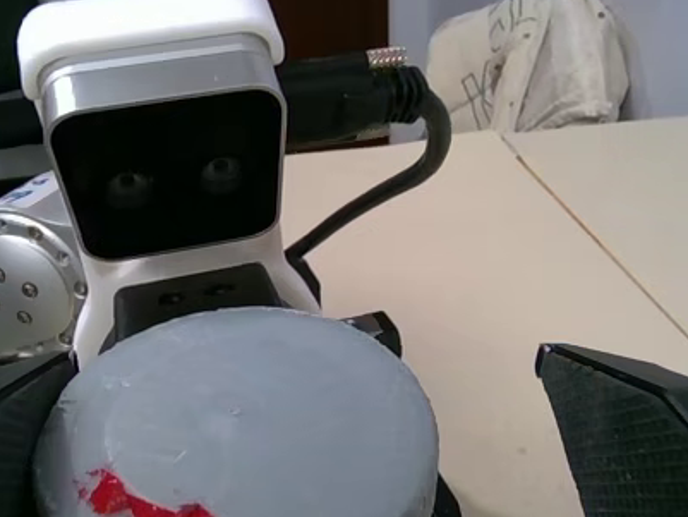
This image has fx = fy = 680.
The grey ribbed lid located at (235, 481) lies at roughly 3 inches from the camera.
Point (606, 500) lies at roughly 3 inches from the camera.
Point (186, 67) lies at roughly 4 inches from the camera.
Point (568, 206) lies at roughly 22 inches from the camera.
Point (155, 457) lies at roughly 3 inches from the camera.
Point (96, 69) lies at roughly 4 inches from the camera.
